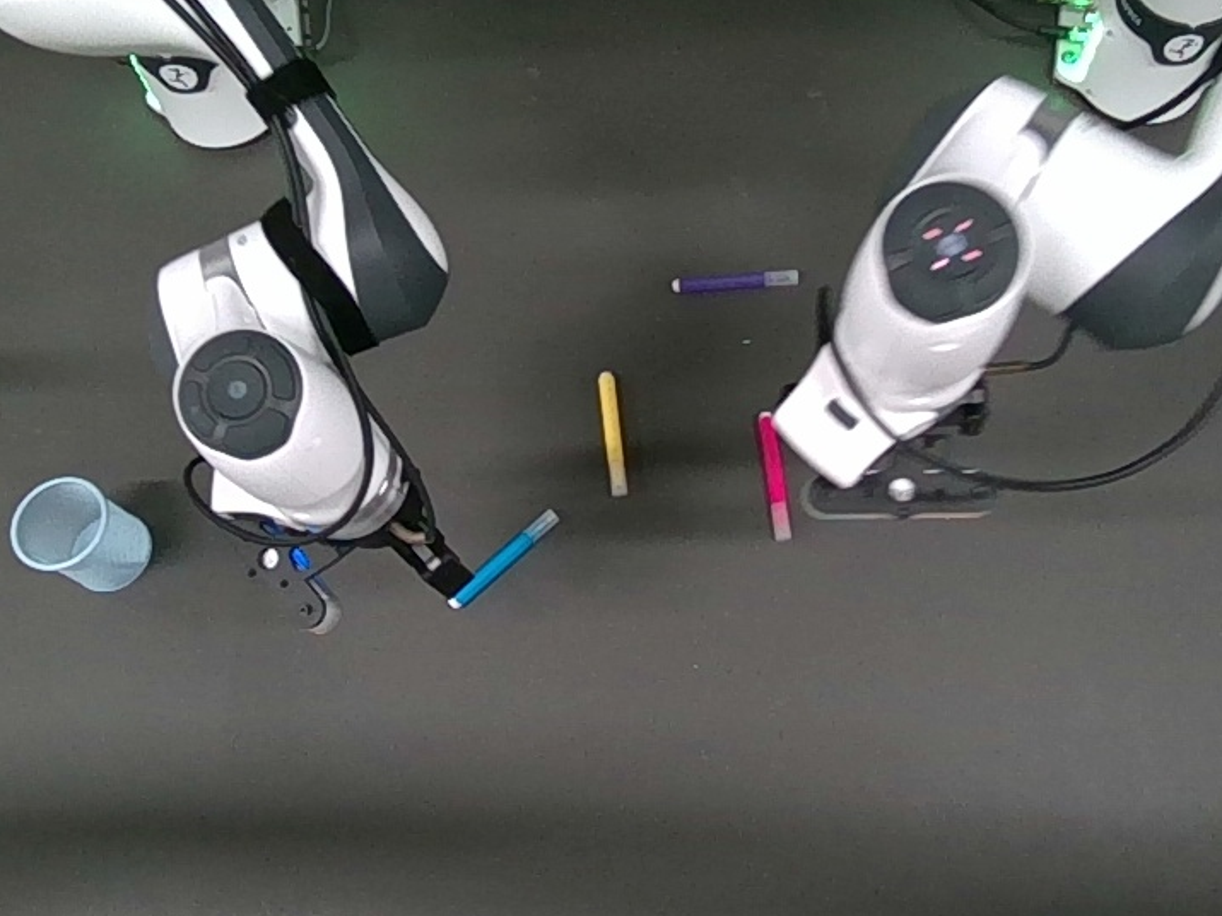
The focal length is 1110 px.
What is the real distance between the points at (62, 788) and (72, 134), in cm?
74.0
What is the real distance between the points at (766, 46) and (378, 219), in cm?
77.8
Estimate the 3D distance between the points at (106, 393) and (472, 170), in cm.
45.6
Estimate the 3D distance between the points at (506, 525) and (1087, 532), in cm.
56.2
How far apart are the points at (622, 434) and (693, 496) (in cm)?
9.5
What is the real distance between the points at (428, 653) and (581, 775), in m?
0.19
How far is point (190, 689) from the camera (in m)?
1.05
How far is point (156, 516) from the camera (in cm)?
111.6
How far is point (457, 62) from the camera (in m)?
1.29
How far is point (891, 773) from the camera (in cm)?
100.1
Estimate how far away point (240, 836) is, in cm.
100.3
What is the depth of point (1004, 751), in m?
1.00
